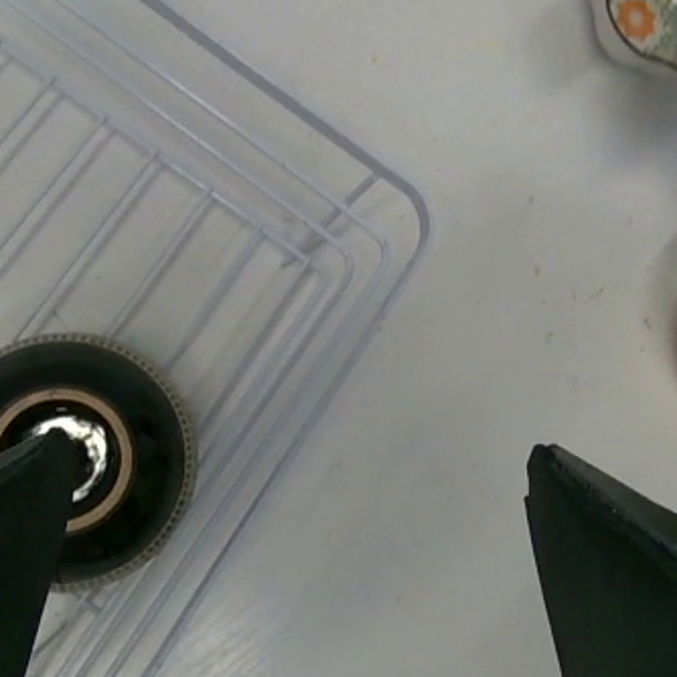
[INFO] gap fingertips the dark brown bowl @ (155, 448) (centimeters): 17.7
